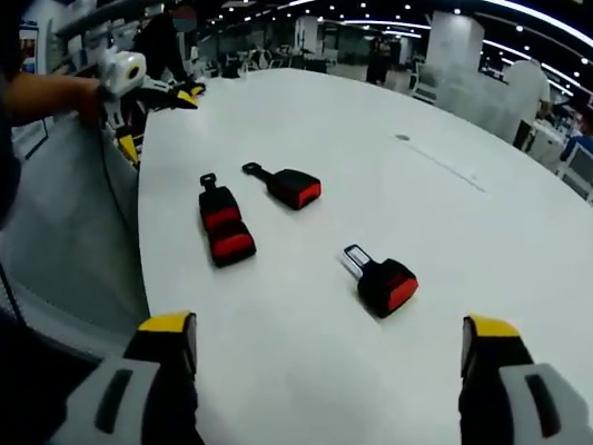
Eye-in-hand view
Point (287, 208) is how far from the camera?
From where the picture was taken, point (287, 208) is about 0.325 m away.

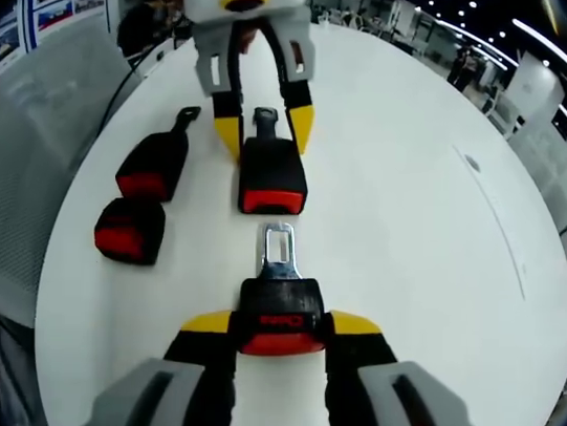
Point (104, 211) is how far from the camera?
From where the picture was taken, point (104, 211) is about 0.120 m away.

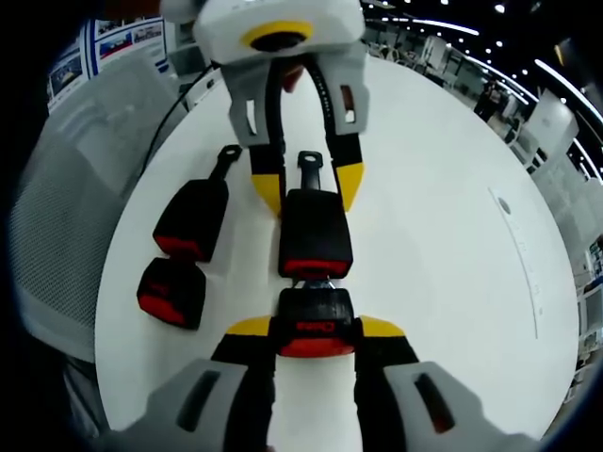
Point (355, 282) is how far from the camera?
From where the picture was taken, point (355, 282) is about 0.153 m away.

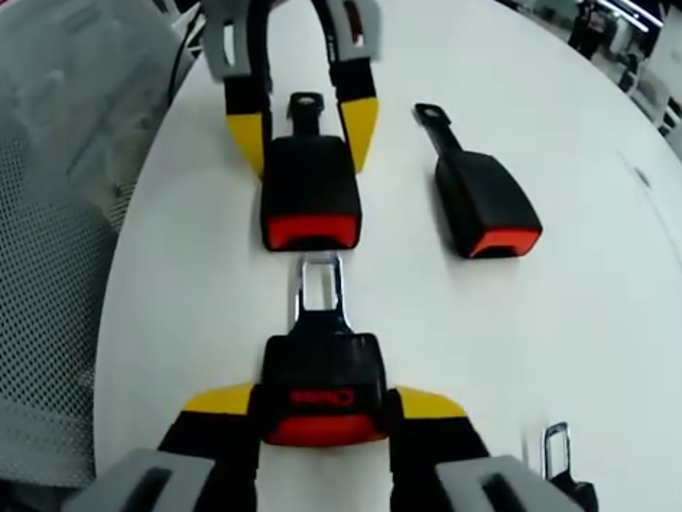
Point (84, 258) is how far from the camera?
From where the picture was taken, point (84, 258) is about 0.149 m away.

